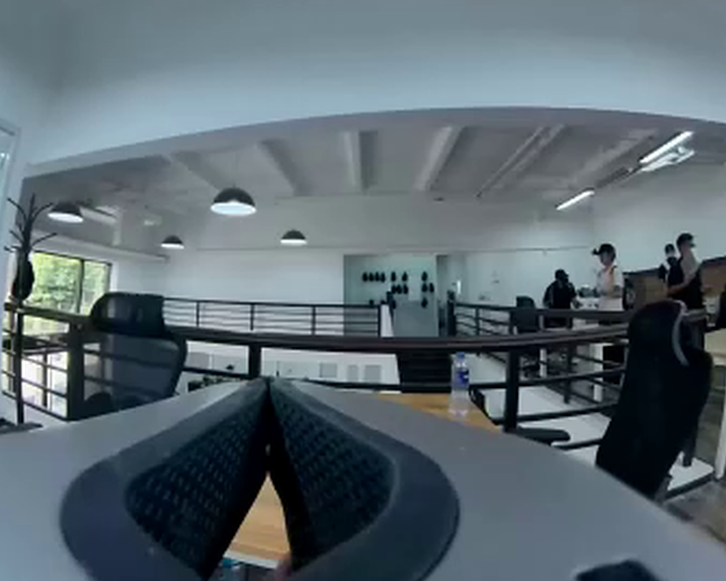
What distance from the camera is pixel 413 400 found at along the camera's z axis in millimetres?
1413

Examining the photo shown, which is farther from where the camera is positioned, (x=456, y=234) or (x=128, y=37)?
(x=456, y=234)

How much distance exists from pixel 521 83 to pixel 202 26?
2148 millimetres

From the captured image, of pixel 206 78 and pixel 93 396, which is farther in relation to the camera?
pixel 206 78

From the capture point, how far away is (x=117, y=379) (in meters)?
1.08

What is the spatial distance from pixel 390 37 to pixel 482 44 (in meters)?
0.56

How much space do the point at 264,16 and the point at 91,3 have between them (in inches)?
64.42

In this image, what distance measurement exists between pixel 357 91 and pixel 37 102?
2.66 meters

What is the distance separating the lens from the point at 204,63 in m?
1.62

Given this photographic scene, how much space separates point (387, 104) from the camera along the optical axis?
1584mm

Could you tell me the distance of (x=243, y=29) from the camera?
162.6 centimetres

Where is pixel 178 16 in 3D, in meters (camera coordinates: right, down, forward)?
(-1.300, -2.067, 1.639)

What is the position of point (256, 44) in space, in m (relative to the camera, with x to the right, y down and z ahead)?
(-0.612, -1.563, 1.622)

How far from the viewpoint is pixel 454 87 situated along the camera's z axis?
158.9 centimetres

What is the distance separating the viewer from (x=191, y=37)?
1.63 metres

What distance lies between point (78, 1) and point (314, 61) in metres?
2.21

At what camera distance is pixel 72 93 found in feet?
5.38

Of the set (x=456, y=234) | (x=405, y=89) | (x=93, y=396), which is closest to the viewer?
(x=93, y=396)

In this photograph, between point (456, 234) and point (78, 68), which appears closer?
point (78, 68)

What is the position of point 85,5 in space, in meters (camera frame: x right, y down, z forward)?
(-2.171, -2.316, 1.378)

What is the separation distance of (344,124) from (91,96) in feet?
6.66

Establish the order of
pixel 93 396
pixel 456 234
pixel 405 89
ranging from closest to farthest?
pixel 93 396, pixel 405 89, pixel 456 234

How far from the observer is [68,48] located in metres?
1.64
